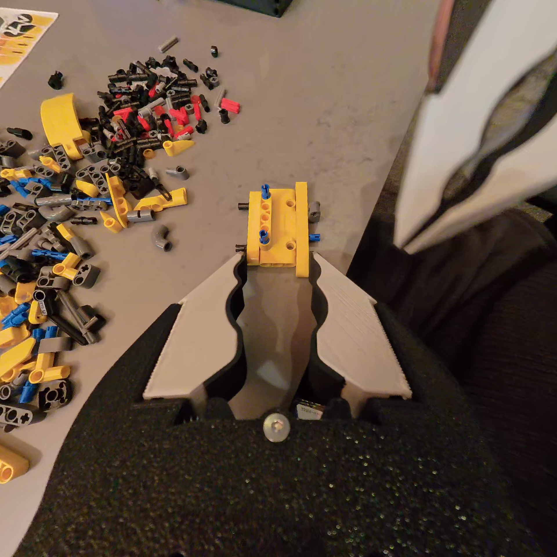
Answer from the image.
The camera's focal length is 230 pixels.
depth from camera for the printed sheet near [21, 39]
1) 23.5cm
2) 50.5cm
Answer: 1) 23.5cm
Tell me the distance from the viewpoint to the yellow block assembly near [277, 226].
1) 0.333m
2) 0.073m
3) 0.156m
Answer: 3) 0.156m
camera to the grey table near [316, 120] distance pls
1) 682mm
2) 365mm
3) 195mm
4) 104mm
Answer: 3) 195mm
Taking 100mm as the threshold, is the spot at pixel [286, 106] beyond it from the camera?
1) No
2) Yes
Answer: 2) Yes
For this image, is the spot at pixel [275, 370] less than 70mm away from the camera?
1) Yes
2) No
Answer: 2) No
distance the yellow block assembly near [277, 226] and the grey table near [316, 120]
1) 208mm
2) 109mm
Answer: 2) 109mm
